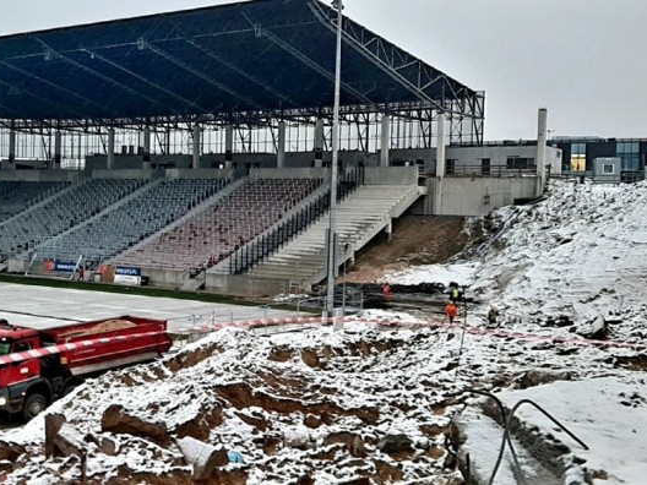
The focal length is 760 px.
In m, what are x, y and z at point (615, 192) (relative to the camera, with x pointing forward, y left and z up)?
(34.98, -13.53, 2.30)

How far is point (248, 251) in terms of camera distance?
41.3 metres

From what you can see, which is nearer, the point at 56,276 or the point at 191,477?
the point at 191,477

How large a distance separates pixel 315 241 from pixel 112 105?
91.7ft

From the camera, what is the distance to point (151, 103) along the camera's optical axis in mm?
58060

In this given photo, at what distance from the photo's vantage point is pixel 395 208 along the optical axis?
41703 mm

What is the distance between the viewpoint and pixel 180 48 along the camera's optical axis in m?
43.4

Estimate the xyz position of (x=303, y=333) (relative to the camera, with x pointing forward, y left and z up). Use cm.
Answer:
(2111, 56, -253)

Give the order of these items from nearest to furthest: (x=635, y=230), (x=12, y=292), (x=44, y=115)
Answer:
(x=635, y=230) < (x=12, y=292) < (x=44, y=115)

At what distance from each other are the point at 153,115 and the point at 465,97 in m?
27.1

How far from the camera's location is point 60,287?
131 ft

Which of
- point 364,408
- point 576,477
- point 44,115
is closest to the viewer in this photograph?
point 576,477

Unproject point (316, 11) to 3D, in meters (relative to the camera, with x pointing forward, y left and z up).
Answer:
(35.27, 0.31, 10.69)

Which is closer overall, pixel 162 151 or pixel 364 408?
pixel 364 408

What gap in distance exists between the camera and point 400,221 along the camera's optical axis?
138 ft

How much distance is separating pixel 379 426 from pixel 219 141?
2685 inches

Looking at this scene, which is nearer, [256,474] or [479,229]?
[256,474]

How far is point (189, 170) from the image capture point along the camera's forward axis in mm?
58120

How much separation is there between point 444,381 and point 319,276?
2059 centimetres

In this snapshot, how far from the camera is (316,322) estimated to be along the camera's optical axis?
2460 centimetres

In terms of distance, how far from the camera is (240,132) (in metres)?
67.6

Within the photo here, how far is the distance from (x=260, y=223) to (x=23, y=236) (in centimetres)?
1971

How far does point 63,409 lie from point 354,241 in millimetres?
25909
